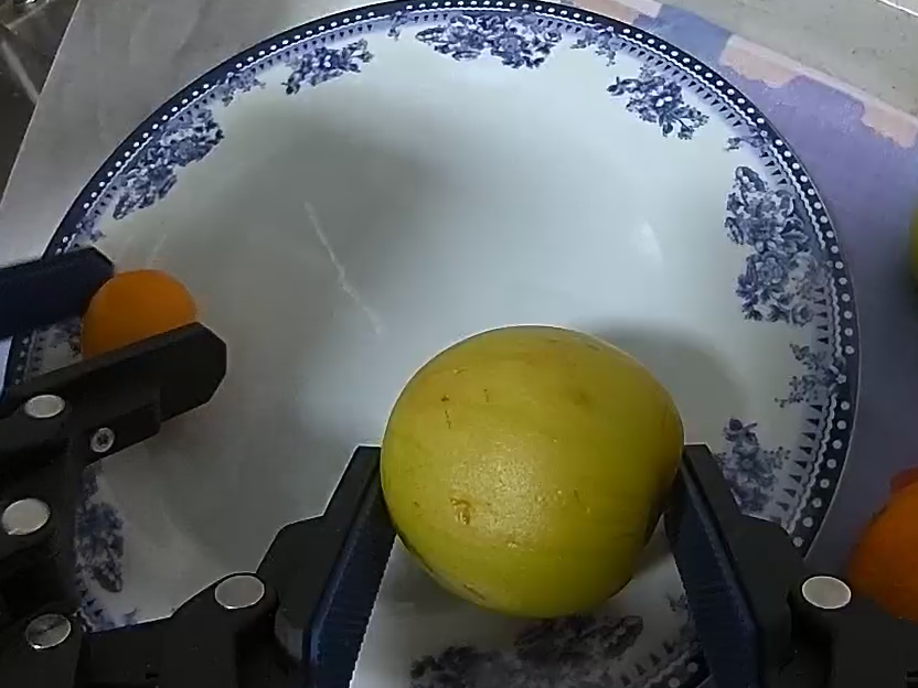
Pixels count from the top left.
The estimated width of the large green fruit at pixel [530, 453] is 2 inches.
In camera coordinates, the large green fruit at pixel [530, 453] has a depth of 4 inches.
